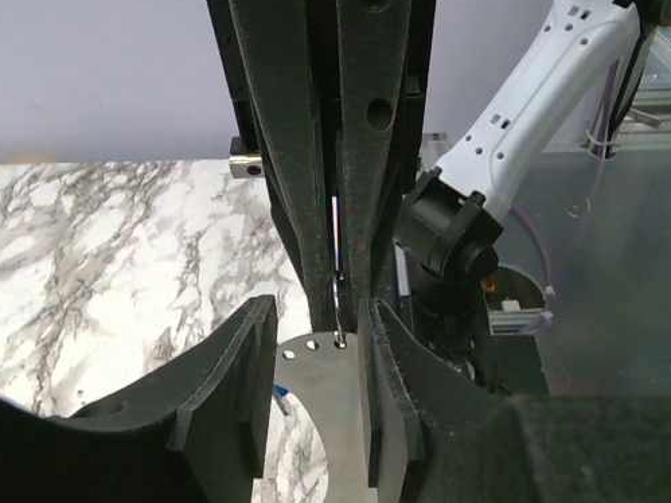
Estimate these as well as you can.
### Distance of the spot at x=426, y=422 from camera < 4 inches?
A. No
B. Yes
B.

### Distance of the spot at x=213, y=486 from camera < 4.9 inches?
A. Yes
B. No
A.

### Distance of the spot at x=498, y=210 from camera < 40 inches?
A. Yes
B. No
A.

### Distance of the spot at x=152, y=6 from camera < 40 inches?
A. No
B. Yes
B.

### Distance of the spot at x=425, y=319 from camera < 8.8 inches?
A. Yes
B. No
B.

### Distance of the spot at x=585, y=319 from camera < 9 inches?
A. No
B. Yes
A.

